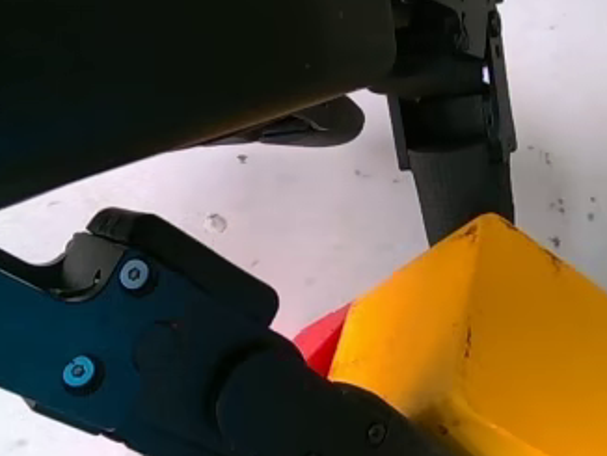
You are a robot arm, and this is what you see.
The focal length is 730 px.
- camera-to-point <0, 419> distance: 18.0 centimeters
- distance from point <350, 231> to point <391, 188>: 2.5 centimeters
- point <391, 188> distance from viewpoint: 25.9 centimeters
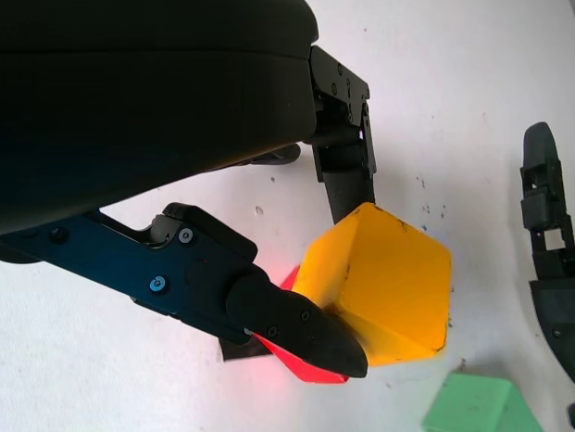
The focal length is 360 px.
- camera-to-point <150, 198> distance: 19.4 centimeters
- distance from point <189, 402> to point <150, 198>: 10.7 centimeters
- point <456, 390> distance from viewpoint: 26.4 centimeters
